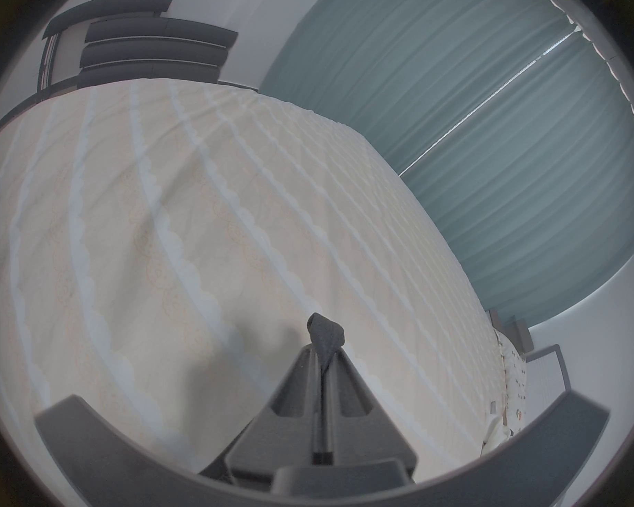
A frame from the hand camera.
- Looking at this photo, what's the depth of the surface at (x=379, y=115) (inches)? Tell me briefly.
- The z-distance from the camera to the surface at (x=379, y=115) is 40.3 inches.
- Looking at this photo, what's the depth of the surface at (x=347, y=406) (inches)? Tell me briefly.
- The z-distance from the camera to the surface at (x=347, y=406) is 1.9 inches.
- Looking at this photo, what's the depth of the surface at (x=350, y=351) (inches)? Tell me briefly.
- The z-distance from the camera to the surface at (x=350, y=351) is 6.6 inches.
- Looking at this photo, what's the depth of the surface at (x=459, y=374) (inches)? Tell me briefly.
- The z-distance from the camera to the surface at (x=459, y=374) is 11.2 inches.
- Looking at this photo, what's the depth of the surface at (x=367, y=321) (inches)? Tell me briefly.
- The z-distance from the camera to the surface at (x=367, y=321) is 8.0 inches.
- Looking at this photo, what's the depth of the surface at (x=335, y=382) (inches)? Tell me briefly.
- The z-distance from the camera to the surface at (x=335, y=382) is 2.4 inches.
